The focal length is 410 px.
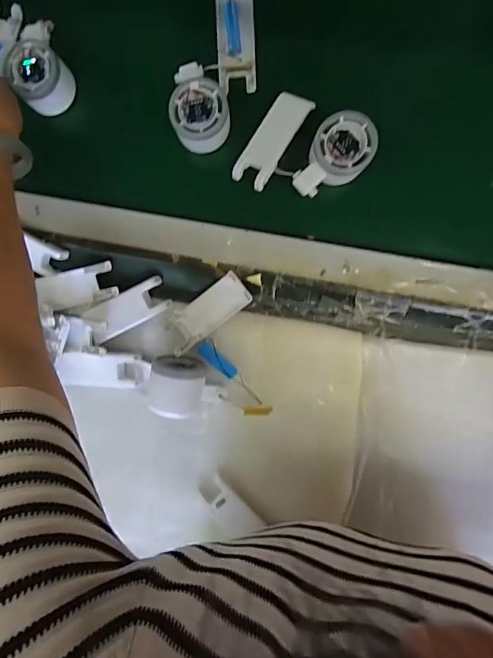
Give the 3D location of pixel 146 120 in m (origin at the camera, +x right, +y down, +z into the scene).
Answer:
(-0.123, -0.253, 0.485)

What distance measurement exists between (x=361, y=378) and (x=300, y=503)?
15.5 cm

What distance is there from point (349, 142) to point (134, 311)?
28.0cm

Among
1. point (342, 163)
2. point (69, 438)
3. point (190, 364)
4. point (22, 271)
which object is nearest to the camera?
point (69, 438)

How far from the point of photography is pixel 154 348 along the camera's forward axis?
18.78 inches

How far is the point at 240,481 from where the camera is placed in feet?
1.564

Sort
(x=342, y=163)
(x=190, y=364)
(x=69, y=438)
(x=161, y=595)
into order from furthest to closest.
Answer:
(x=190, y=364) → (x=342, y=163) → (x=69, y=438) → (x=161, y=595)

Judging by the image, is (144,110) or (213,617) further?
(144,110)

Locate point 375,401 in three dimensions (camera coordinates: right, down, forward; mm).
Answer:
(139, 78, 476)

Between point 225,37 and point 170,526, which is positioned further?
point 170,526

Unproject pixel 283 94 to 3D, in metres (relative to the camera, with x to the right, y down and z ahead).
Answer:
(0.037, -0.248, 0.434)

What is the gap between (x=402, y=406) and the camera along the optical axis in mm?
477

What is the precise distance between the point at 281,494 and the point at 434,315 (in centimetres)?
25.6

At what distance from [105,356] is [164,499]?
0.182m

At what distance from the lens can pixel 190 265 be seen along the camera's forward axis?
18.23 inches

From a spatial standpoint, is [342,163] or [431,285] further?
[431,285]

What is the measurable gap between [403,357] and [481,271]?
11.8 centimetres

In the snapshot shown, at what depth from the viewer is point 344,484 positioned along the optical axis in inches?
19.00

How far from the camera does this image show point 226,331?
1.501 feet

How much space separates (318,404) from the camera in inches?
18.69

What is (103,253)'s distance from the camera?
0.448 m

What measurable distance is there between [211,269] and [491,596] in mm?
360

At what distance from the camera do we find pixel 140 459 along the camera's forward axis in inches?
19.34
